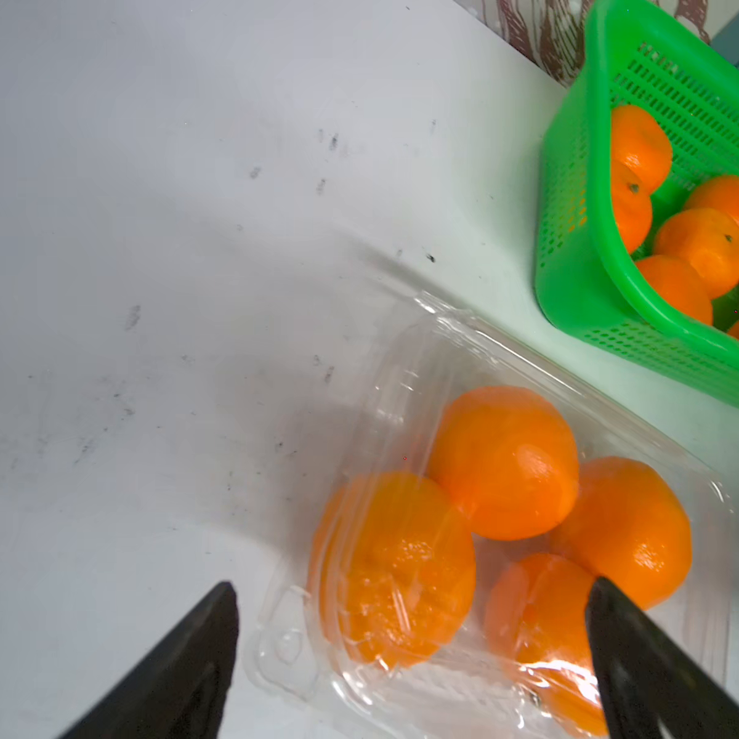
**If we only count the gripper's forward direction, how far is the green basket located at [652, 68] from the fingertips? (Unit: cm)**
35.1 cm

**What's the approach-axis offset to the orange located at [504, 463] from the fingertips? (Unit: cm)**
8.8 cm

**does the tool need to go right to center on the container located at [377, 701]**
no

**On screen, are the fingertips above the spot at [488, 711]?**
yes

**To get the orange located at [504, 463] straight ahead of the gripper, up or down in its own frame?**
down

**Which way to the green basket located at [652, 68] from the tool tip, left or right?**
right

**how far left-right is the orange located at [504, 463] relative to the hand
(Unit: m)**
0.044 m to the right

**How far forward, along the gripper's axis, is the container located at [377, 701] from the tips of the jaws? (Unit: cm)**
4.7 cm

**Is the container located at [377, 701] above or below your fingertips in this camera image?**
below

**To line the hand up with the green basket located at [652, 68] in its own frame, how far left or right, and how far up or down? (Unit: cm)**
20.4 cm to the right, 13.7 cm up

